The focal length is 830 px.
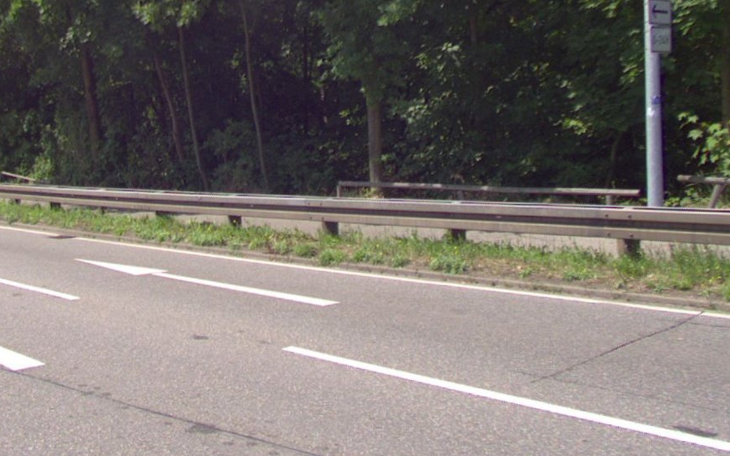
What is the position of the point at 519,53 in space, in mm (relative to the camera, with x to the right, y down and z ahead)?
(2880, -3258, 16675)

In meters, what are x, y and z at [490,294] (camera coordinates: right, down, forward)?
(1.22, 0.63, 8.92)

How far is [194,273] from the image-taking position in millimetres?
10197

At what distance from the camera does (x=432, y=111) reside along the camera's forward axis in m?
16.6

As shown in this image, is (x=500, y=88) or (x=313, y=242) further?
(x=500, y=88)

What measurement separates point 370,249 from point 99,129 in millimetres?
14203

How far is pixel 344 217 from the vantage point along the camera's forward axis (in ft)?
36.9

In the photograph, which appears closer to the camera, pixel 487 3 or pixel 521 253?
pixel 521 253

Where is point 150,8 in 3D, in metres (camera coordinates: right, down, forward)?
(-4.09, -4.11, 15.39)

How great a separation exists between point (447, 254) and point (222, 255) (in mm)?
3470

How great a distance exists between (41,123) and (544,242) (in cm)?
1962

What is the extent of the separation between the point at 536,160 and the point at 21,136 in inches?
700

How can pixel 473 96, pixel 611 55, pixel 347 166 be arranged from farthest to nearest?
1. pixel 347 166
2. pixel 473 96
3. pixel 611 55

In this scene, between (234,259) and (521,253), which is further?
(234,259)

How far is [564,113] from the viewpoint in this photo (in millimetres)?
16241

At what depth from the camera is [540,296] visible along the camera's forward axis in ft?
29.2

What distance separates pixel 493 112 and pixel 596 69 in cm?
189

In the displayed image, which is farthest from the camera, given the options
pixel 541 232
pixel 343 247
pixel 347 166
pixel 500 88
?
pixel 347 166

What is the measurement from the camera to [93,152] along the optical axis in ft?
73.1

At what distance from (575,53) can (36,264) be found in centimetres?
1006

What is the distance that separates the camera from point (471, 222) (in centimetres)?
1013

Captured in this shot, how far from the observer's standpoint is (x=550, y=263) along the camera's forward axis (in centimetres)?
948

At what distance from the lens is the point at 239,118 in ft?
69.7
